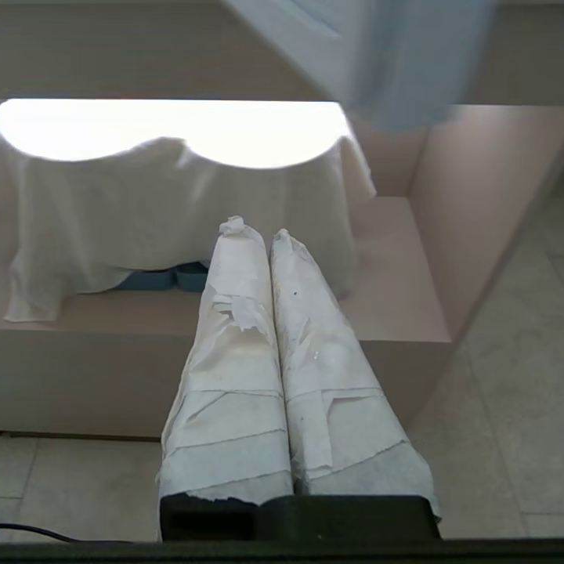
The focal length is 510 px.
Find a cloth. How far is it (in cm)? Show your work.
Position in the image: (121, 173)
Endpoints: (13, 211), (368, 180)
Apparent span = sqrt((368 - 13)**2 + (211 - 180)**2) = 356 px
Physical span ~ 52.1 cm
Distance = focal length * physical span / apparent span = 510 * 52.1 / 356 = 74.6 cm
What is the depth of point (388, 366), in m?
0.829
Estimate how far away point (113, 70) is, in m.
0.460
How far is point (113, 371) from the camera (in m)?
0.874
